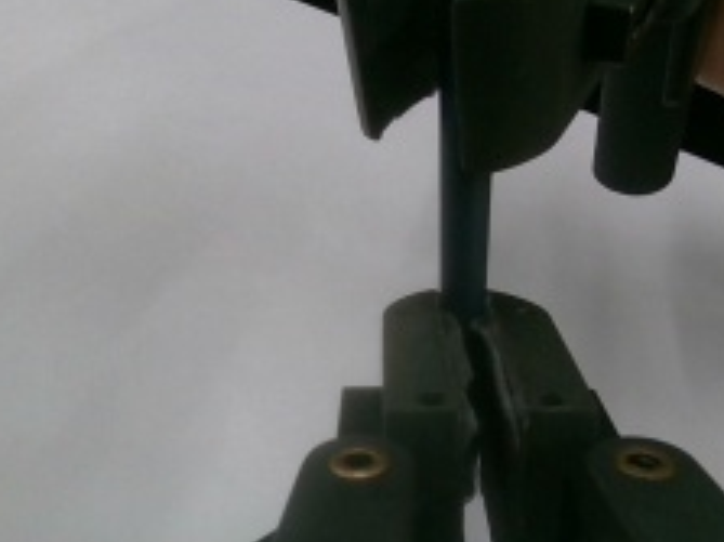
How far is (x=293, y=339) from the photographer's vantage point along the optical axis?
0.764ft

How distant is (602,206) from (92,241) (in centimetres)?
25.2

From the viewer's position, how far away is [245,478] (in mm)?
186

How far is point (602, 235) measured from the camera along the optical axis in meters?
0.343

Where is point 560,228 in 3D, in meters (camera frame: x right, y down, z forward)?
(0.096, -0.020, 0.337)

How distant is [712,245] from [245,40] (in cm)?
28.0

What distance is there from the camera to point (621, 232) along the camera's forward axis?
350 mm

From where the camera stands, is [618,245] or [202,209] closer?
[202,209]

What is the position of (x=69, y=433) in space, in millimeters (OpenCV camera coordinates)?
(-75, 42, 183)

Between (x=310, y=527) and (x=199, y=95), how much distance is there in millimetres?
311

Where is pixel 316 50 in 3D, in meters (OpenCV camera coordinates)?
(-0.026, -0.130, 0.423)

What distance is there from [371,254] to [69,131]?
5.17 inches

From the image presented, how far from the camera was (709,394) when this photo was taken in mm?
266

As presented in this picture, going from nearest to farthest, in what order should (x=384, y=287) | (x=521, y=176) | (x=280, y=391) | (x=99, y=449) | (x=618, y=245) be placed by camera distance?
(x=99, y=449)
(x=280, y=391)
(x=384, y=287)
(x=618, y=245)
(x=521, y=176)

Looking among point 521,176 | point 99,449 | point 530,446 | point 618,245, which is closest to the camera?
point 530,446

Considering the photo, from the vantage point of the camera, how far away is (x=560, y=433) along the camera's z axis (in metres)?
0.073

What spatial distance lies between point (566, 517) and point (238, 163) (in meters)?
0.256

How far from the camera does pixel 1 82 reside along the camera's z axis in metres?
0.305

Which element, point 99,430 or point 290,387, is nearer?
point 99,430

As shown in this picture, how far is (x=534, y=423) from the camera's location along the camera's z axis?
0.239 ft

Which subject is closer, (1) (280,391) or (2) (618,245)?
(1) (280,391)

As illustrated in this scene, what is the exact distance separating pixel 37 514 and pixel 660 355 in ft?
0.750

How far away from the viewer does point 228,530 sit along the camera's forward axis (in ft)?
0.568
